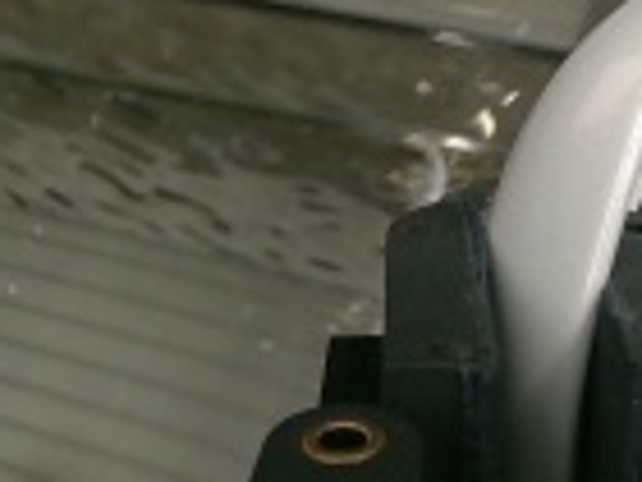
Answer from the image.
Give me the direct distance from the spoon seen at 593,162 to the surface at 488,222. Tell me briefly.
Estimated: 0.013 meters.
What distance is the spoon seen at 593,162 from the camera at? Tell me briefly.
Somewhere near 0.090 meters.
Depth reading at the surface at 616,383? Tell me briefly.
The surface at 616,383 sits about 0.079 meters away.
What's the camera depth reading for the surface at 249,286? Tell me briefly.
0.271 meters.
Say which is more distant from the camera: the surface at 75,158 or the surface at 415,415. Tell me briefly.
I think the surface at 75,158.
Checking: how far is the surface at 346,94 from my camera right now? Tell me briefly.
Depth: 0.229 meters.
